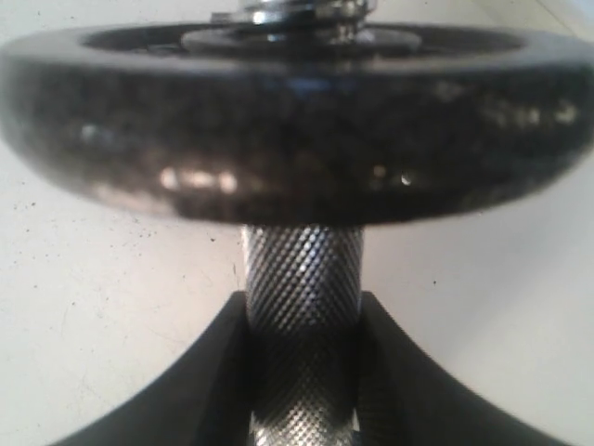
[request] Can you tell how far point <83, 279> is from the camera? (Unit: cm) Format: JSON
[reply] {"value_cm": 14.3}
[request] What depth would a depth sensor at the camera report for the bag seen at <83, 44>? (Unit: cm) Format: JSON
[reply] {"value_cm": null}
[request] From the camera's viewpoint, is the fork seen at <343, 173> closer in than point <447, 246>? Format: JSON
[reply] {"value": null}
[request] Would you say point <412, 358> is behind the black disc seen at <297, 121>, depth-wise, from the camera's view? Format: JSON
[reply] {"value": true}
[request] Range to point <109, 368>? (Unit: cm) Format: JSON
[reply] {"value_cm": 15.1}
